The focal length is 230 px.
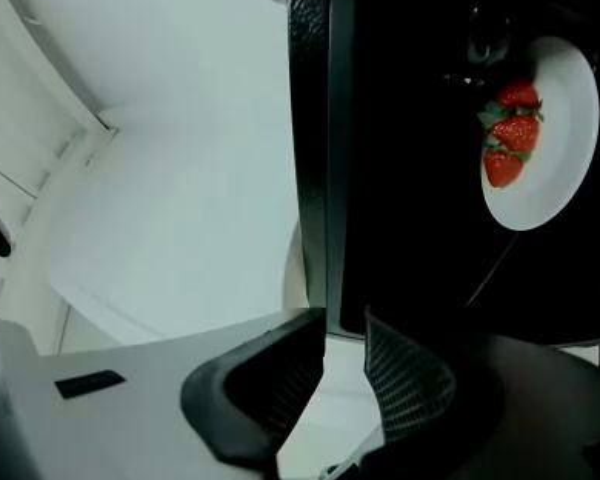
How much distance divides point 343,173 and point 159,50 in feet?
3.586

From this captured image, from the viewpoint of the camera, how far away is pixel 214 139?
101.0 centimetres

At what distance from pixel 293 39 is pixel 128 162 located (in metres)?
1.460

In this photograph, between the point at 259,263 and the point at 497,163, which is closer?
the point at 497,163

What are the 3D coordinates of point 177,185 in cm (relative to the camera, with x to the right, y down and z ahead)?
(-54.5, -22.2, 97.6)

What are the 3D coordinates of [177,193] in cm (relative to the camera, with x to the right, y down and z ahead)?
(-53.2, -18.5, 96.2)

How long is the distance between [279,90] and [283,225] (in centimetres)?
50.5

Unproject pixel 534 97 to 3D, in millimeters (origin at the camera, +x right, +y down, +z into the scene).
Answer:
(159, -92, 89)

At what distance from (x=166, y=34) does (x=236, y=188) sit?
0.660 meters

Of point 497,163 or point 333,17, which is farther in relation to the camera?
point 497,163

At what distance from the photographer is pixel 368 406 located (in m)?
0.578

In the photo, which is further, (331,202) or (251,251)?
(251,251)

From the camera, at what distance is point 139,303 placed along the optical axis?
84.2 centimetres

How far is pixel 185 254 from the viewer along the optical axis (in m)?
0.856

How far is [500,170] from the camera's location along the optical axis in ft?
0.438

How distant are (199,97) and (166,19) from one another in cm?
36.3

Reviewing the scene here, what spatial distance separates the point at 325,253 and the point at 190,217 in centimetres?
86.0

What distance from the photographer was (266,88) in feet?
2.527

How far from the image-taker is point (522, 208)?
0.124 meters

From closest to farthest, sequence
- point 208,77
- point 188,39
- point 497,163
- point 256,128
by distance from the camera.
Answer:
point 497,163
point 188,39
point 208,77
point 256,128

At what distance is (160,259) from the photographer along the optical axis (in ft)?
2.879

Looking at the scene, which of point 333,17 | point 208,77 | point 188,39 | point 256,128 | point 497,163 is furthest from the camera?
point 256,128

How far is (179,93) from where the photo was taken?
2.957 feet
